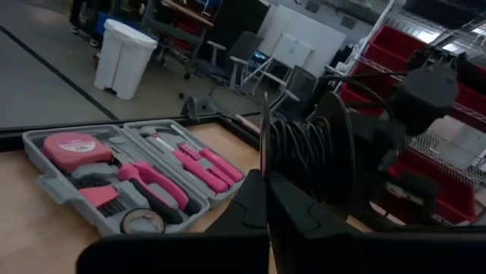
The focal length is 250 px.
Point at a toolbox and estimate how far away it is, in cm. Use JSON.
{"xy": [135, 193], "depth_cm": 27.8}
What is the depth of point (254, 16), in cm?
357.5
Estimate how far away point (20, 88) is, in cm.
178.2
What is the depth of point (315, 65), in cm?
447.1
